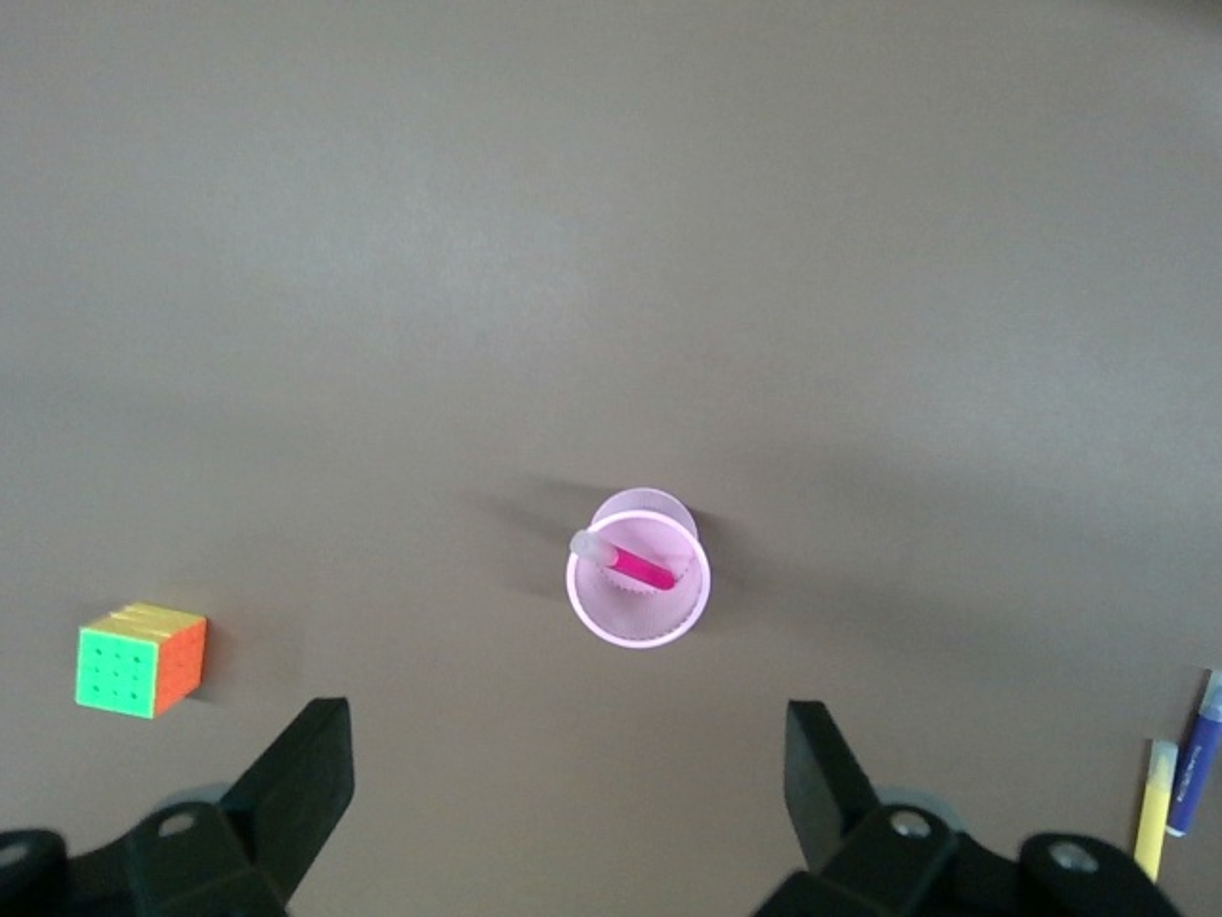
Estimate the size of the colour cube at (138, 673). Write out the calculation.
Real span ≈ 8.4 cm
Edges: (135, 714), (145, 604)
Span in pixels = √((145 − 135)² + (714 − 604)²) = 110 px
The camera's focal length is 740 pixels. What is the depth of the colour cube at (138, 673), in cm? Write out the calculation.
Distance from the camera = focal length × real span / span in pixels = 740 × 8.4 / 110 = 56.5 cm
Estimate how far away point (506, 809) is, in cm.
59.8
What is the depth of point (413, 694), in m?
0.59
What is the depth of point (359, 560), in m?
0.57
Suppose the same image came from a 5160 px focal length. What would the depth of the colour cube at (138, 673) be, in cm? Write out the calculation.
Distance from the camera = focal length × real span / span in pixels = 5160 × 8.4 / 110 = 394.0 cm
